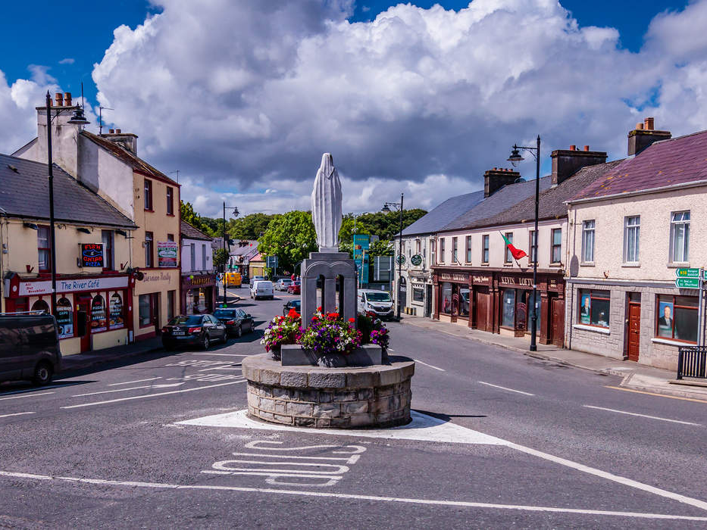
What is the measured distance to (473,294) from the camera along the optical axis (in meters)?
34.7

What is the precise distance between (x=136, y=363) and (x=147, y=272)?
32.0ft

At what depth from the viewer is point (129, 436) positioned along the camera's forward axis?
27.9 feet

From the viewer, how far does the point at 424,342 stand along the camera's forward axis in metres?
27.7

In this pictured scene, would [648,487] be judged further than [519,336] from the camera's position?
No

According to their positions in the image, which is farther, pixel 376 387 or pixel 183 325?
pixel 183 325

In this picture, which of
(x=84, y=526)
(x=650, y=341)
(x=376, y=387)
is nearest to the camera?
(x=84, y=526)

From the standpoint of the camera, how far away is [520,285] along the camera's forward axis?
29403 millimetres

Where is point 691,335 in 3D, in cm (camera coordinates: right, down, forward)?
(1165, 242, 1896)

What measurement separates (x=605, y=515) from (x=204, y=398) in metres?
9.17

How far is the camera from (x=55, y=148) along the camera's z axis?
28017mm

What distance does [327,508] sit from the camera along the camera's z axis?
5688 millimetres

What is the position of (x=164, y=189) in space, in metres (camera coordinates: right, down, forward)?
(-10.80, -4.30, 31.43)

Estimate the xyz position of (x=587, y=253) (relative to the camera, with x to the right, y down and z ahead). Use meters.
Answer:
(10.30, -0.52, 24.21)

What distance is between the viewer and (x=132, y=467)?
690 centimetres

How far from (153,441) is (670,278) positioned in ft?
60.6

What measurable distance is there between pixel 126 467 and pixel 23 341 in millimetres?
10352

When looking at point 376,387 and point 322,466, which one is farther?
point 376,387

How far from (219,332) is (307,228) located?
4876cm

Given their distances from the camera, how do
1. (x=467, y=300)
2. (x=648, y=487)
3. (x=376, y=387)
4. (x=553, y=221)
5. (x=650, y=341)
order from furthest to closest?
(x=467, y=300)
(x=553, y=221)
(x=650, y=341)
(x=376, y=387)
(x=648, y=487)

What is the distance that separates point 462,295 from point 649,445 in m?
27.9

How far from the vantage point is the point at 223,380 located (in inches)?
622

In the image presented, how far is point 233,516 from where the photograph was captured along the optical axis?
5.42 m
